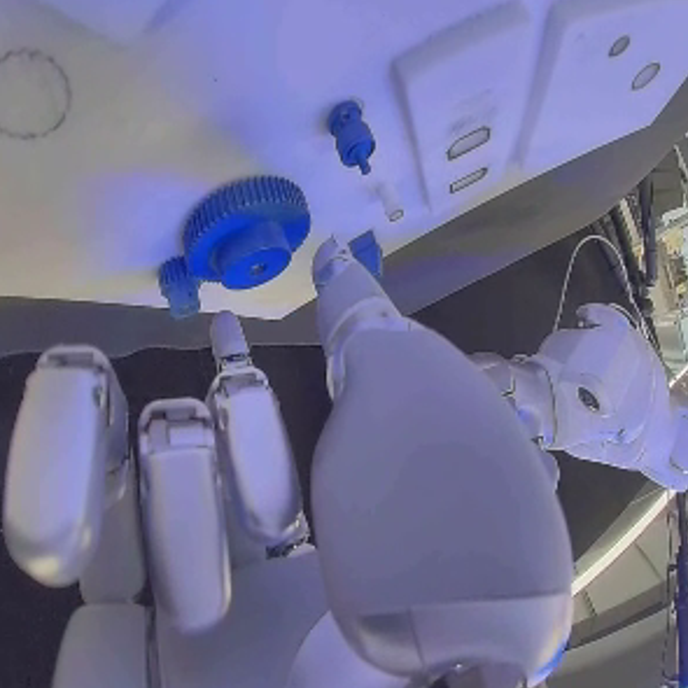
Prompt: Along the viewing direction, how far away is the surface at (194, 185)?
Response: 10.7 cm

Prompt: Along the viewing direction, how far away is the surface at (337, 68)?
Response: 8.9 cm

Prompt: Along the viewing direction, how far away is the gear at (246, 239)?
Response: 12.7 cm

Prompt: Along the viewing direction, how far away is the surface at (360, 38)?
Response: 8.0 cm

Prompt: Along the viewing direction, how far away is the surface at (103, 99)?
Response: 5.9 cm

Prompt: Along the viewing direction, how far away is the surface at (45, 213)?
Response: 7.4 cm

